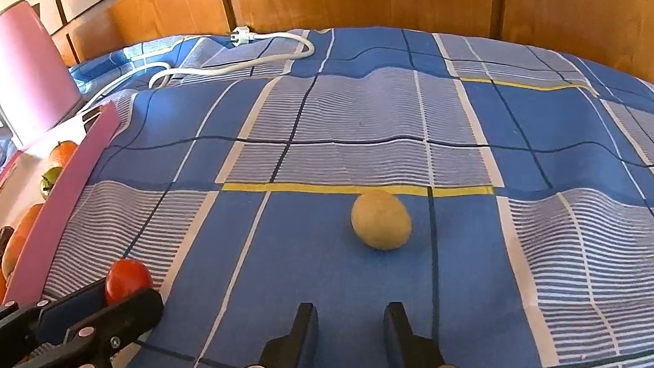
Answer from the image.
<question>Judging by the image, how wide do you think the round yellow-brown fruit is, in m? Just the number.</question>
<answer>0.030</answer>
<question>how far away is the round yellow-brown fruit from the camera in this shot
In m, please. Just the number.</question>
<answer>0.137</answer>
